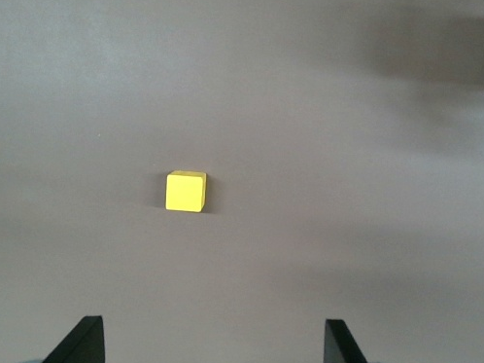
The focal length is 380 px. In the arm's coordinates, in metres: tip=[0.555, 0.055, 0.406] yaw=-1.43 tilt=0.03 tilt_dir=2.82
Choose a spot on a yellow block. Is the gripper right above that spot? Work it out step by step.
Yellow block: pixel (185, 185)
Where the gripper would land: (236, 191)
Offset right in the picture ≈ -0.069 m
Offset up in the picture ≈ 0.017 m
Picture right, in the arm's axes = (cos(yaw), sin(yaw)) = (cos(-1.43), sin(-1.43)) = (0.140, -0.990)
Picture up, in the arm's axes = (-sin(yaw), cos(yaw)) = (0.990, 0.140)
Move = offset right × picture right + offset up × picture up = -0.069 × (0.140, -0.990) + 0.017 × (0.990, 0.140) = (0.007, 0.071) m
Goal = tip + move = (0.555, 0.055) + (0.007, 0.071) = (0.562, 0.126) m
Distance to move = √(0.007² + 0.071²) = 0.071 m
Lined up (within 0.02 m)? 0.071 ≥ 0.02, so no
